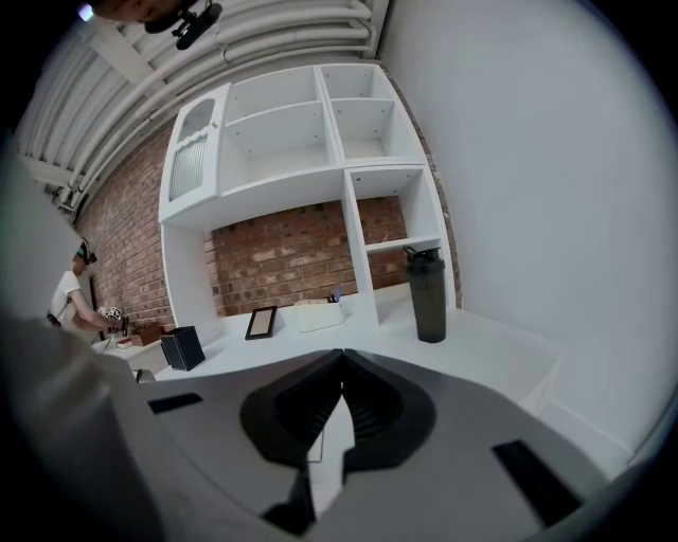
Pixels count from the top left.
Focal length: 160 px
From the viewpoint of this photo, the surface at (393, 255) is 758 millimeters away.
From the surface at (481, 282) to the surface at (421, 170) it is 584 millimeters.
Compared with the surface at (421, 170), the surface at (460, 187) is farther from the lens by 166 millimeters.
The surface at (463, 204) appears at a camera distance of 642 millimeters.
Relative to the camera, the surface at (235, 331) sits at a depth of 635 millimeters.
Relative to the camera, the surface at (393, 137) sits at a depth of 543 millimeters.
